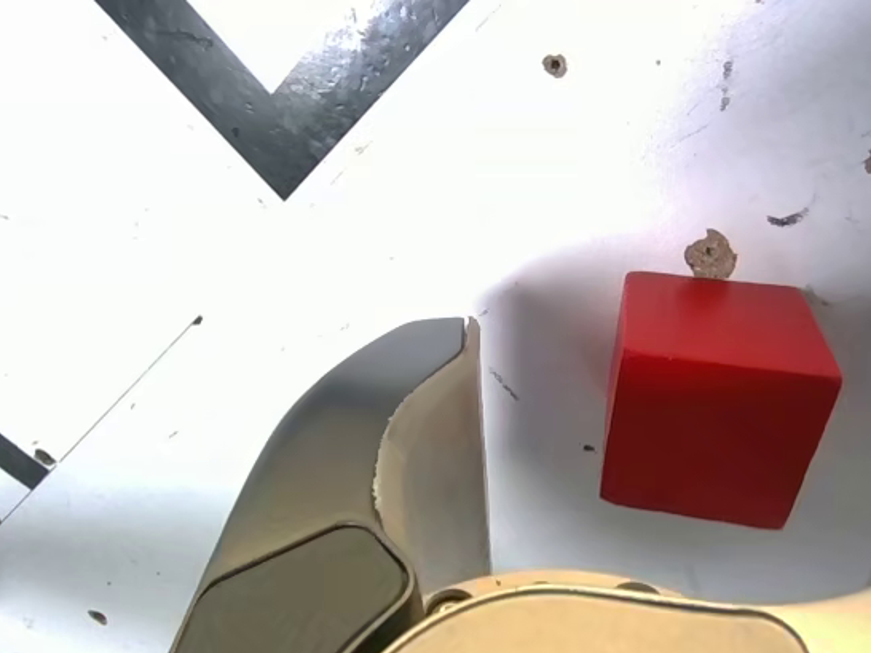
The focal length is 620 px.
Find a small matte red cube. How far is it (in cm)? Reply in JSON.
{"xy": [726, 379], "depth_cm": 11.4}
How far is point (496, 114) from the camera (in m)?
0.139
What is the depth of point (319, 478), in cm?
8.1
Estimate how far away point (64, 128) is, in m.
0.164
